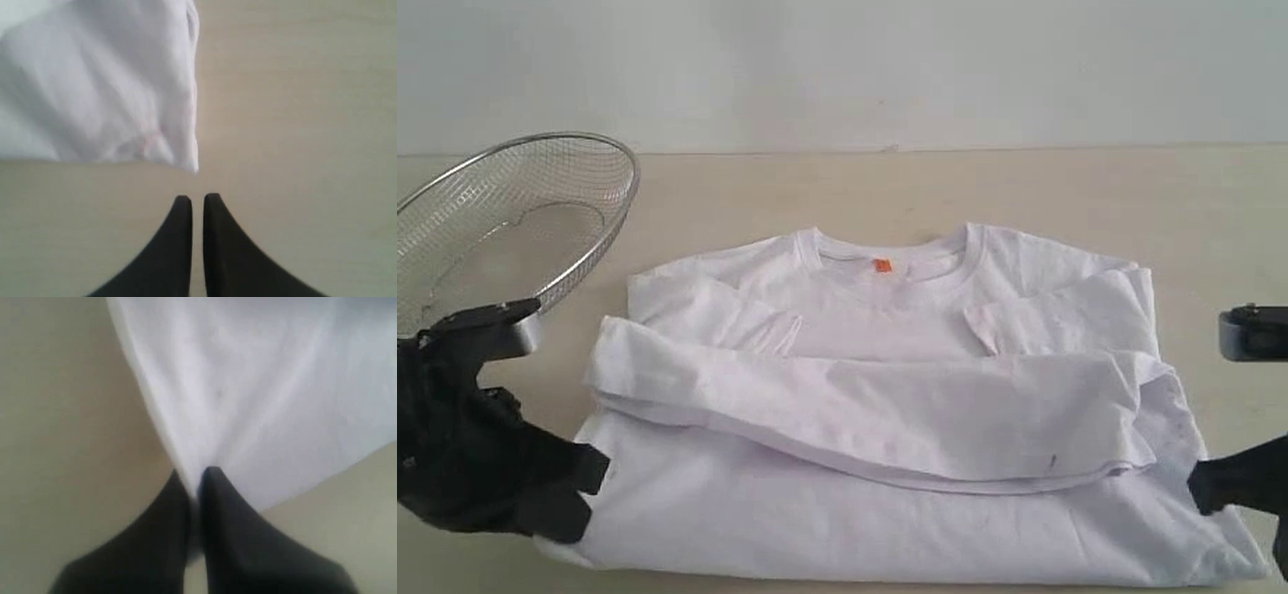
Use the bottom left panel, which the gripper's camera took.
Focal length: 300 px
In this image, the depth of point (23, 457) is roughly 12.3 cm.
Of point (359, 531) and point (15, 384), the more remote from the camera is point (359, 531).
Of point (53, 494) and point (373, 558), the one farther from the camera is point (373, 558).
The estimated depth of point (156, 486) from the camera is 14.7 cm.
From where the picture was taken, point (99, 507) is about 13.8 cm away.
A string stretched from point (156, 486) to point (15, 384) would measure 7.3 cm.
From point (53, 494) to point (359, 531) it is 18.7 cm.
